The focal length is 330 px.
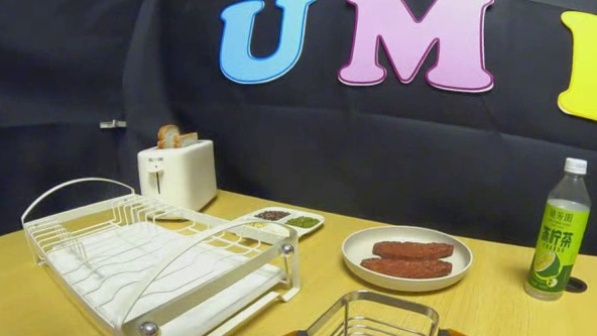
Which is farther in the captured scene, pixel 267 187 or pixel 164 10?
pixel 164 10

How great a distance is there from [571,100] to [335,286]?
60.9 centimetres

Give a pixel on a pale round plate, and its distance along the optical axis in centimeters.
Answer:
[407, 258], 43.5 centimeters

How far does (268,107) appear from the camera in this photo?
815 mm

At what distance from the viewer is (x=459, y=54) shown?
583 millimetres

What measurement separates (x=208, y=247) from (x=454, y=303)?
0.382 metres

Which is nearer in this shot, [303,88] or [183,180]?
[183,180]

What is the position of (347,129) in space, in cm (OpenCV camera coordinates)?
(10.5, -9.7, 71.8)

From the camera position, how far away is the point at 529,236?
0.545 meters

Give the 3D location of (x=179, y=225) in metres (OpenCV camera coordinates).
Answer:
(-0.246, 0.123, 0.627)

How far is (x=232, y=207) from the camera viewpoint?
746mm

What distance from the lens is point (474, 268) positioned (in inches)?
16.08

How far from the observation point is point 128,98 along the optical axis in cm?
108.3

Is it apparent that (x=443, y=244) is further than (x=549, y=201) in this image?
Yes

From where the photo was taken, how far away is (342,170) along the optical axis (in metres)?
0.736

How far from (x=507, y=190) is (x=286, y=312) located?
1.661 ft

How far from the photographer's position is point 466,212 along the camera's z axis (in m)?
0.608

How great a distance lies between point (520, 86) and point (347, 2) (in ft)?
1.466
